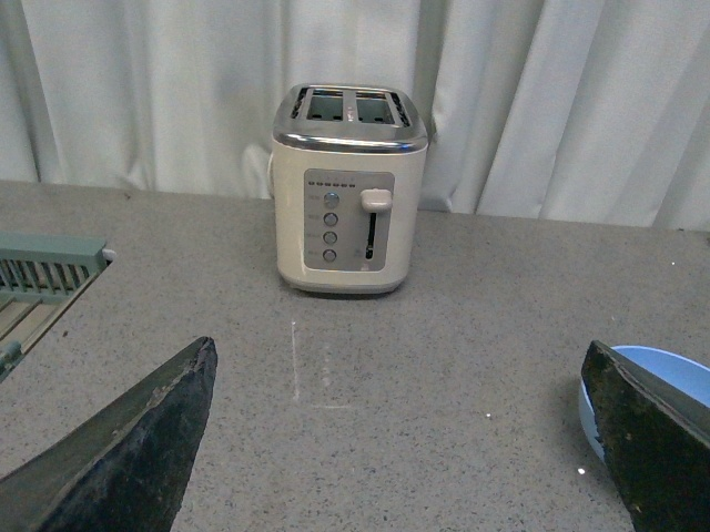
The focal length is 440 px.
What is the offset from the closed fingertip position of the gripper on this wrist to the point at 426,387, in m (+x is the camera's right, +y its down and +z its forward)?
(0.055, 0.086, 0.300)

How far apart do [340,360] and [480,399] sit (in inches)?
5.24

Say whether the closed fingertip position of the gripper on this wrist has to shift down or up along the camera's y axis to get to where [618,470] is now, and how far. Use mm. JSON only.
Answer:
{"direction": "down", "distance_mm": 20}

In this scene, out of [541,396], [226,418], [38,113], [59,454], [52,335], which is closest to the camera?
[59,454]

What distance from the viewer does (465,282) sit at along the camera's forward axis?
552mm

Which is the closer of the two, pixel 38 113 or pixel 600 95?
pixel 600 95

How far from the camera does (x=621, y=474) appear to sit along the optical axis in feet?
0.28

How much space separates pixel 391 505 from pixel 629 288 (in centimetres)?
44.1

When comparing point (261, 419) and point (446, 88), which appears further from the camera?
point (446, 88)

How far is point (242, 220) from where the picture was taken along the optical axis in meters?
0.66

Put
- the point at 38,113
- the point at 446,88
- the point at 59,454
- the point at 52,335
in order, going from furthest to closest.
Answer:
the point at 38,113 → the point at 446,88 → the point at 52,335 → the point at 59,454

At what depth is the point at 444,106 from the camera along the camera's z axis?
0.60m

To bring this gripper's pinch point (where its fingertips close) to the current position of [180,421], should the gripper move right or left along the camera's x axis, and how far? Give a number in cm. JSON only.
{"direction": "left", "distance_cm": 4.3}

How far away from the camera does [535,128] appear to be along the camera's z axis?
62.0cm

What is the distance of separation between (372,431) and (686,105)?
24.53 inches

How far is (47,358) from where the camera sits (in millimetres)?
405

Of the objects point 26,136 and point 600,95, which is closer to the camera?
point 600,95

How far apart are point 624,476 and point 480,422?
30.5 centimetres

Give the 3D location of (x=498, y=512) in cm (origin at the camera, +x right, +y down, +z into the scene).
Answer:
(10.1, 16.8, 30.7)

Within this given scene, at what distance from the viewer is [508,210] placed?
0.71m

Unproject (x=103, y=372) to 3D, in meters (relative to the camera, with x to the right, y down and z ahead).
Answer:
(-0.224, 0.090, 0.393)

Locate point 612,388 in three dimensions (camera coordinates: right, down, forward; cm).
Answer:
(5.1, 2.3, 8.7)

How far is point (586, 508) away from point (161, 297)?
17.39 inches

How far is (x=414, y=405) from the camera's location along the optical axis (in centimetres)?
38.3

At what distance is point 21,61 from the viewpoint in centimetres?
62.9

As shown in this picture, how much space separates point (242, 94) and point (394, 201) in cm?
34.4

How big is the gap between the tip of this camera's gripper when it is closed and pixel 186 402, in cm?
4.6
